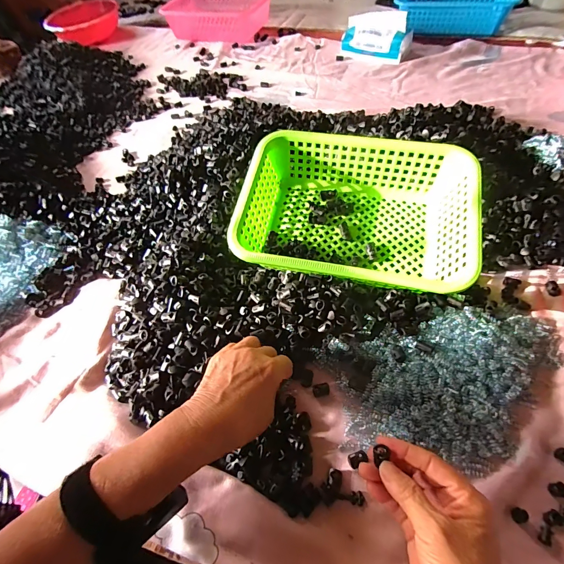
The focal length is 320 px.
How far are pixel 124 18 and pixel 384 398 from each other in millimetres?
1538

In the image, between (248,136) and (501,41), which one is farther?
(501,41)

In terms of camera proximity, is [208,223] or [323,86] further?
[323,86]

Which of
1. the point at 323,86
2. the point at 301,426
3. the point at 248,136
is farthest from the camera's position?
the point at 323,86

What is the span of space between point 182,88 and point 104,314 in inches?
25.96

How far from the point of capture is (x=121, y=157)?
2.273 ft

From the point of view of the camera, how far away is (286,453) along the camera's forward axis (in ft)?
1.126

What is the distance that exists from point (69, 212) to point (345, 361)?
535 mm

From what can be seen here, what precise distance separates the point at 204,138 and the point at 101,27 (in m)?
0.896

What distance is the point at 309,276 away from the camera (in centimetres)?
43.0

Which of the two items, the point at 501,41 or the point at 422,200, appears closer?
the point at 422,200

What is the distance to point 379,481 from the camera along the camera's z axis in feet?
0.904

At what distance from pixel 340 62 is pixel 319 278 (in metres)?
0.708

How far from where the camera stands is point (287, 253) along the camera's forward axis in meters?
0.470

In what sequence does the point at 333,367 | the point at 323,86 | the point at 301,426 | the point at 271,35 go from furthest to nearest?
the point at 271,35 → the point at 323,86 → the point at 333,367 → the point at 301,426

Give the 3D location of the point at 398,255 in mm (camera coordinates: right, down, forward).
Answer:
(165, -37, 463)

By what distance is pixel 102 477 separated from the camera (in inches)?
9.32

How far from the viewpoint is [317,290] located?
0.417m

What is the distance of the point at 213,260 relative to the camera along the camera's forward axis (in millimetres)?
469

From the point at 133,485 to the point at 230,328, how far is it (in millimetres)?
190

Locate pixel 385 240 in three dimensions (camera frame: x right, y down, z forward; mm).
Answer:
(151, -61, 475)

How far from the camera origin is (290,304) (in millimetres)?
397

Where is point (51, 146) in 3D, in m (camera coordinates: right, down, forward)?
(-0.493, -0.290, 0.687)
